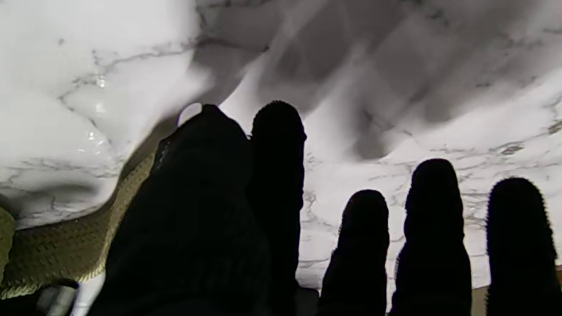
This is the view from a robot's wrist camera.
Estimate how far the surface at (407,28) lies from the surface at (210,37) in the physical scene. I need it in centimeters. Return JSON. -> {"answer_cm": 5.5}
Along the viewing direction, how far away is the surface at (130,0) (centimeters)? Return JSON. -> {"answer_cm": 10.2}
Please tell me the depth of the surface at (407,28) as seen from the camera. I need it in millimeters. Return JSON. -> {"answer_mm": 110}
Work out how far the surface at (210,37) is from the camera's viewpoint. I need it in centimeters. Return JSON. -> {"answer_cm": 11.3}
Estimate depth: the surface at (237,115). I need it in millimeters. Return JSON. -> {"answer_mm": 146}
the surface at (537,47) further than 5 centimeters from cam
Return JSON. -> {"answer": true}
